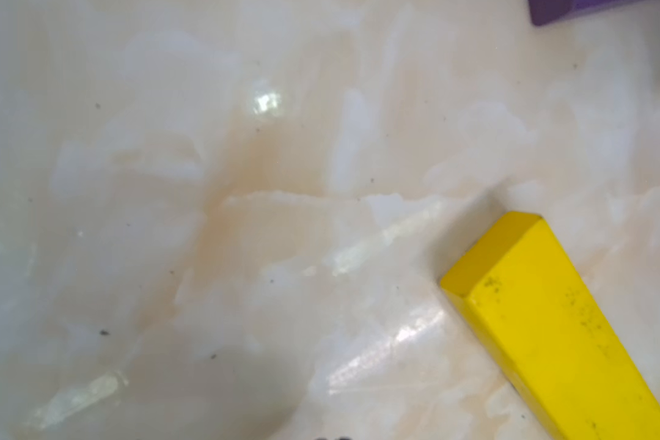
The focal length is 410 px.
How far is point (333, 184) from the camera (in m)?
0.107
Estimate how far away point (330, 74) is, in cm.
10.3
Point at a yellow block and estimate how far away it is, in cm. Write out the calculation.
Location: (513, 285)
Opposite edges: (520, 393), (610, 328)
Size in the image = √((610 − 520)² + (393 − 328)²) = 111 px
Actual size ≈ 3.1 cm
Distance from the camera = focal length × actual size ÷ size in the image = 410 × 3.1 ÷ 111 = 11.5 cm
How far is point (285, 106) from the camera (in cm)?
10.1
